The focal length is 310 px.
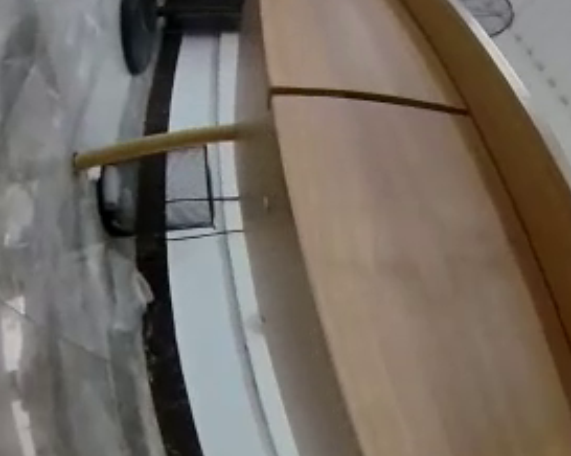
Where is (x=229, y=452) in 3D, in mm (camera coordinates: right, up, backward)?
(-202, -569, -763)

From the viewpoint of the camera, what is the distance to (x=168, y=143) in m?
0.666

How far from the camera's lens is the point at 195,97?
1.501 m

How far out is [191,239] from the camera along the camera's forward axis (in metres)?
1.096

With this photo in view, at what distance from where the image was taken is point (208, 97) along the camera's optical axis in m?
1.487

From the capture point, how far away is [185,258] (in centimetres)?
106.7

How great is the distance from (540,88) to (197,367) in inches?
126.78

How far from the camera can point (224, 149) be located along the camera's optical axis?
127.3 cm

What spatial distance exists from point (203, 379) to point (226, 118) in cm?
96.7

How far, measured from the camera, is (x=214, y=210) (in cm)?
113.3

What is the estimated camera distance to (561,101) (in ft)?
7.107

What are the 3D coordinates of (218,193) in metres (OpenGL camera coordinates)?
(-0.223, 0.117, -1.182)

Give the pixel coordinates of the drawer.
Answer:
[400, 308]
